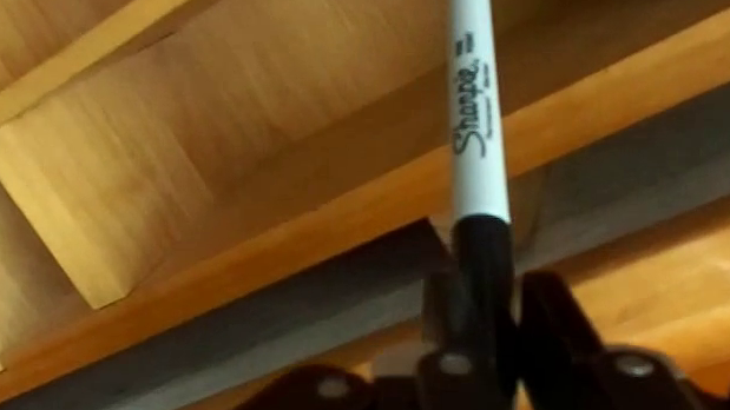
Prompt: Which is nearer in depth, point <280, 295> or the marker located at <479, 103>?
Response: the marker located at <479, 103>

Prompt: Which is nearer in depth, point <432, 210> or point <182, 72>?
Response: point <432, 210>

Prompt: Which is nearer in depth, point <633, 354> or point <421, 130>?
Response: point <633, 354>

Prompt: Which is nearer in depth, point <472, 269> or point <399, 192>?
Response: point <472, 269>

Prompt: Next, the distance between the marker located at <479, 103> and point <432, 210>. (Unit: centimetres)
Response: 8.2 centimetres

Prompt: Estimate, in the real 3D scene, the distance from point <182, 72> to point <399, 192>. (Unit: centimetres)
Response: 18.2 centimetres

